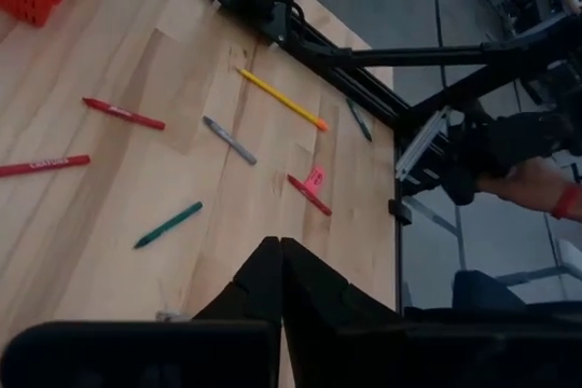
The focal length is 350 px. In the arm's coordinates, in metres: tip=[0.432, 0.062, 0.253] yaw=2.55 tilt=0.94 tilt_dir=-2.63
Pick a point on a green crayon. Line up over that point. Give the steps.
Green crayon: pixel (169, 224)
Going straight down, the gripper lands at: (110, 329)
Error right in the image ~ 0.041 m
Error up in the image ~ 0.106 m
Image right, in the arm's axes = (cos(yaw), sin(yaw)) = (cos(2.55), sin(2.55)) = (-0.830, 0.558)
Image up, in the arm's axes = (-sin(yaw), cos(yaw)) = (-0.558, -0.830)
Move = error right * image right + error up * image up = 0.041 * (-0.830, 0.558) + 0.106 * (-0.558, -0.830) = (-0.093, -0.065) m
Goal = tip + move = (0.432, 0.062) + (-0.093, -0.065) = (0.339, -0.003) m
Distance to move = sqrt((-0.093)**2 + (-0.065)**2) = 0.113 m
Lined up before the move (within 0.02 m)? 0.113 >= 0.02, so no
